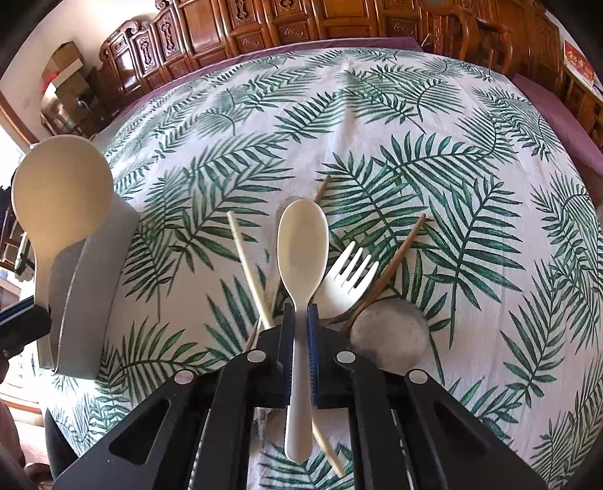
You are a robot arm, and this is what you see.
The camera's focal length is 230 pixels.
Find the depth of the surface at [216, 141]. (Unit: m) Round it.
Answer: 0.24 m
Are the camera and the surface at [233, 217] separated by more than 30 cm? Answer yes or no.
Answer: no
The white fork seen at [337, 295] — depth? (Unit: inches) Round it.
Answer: 5 in
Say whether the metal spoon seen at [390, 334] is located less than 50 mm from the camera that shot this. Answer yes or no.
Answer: no
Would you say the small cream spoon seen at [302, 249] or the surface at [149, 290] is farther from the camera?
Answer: the surface at [149, 290]
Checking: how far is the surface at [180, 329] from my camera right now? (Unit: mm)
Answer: 151 mm
